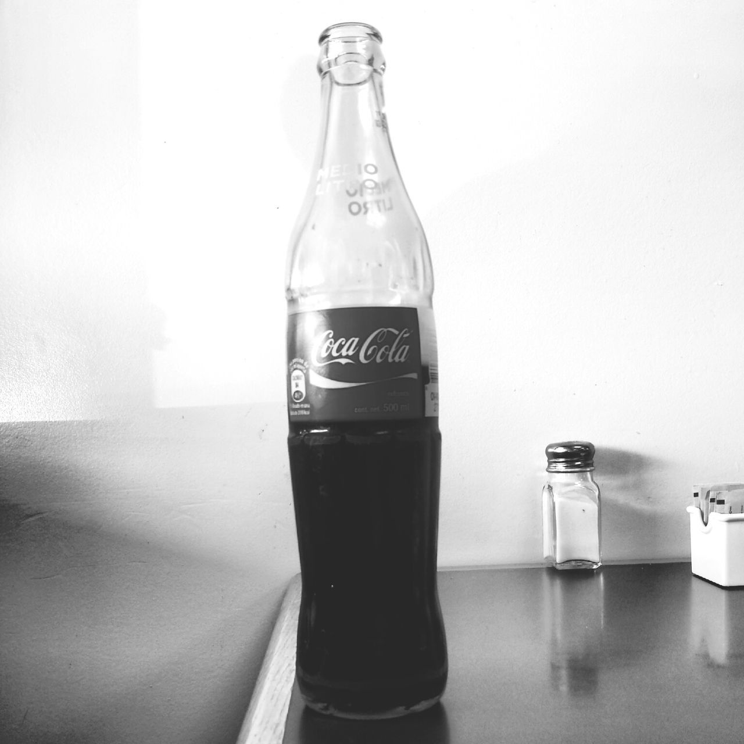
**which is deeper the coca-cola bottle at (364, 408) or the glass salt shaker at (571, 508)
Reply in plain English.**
The glass salt shaker is more distant.

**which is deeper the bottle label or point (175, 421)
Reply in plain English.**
Point (175, 421) is more distant.

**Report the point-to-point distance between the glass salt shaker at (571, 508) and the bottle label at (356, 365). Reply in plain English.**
322 millimetres or so.

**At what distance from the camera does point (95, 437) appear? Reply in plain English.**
Somewhere near 799 millimetres.

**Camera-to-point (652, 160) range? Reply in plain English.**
806 millimetres, roughly.

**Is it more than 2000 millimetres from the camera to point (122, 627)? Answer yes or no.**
No

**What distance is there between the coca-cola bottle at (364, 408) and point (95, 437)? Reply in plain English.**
Somewhere around 375 millimetres.

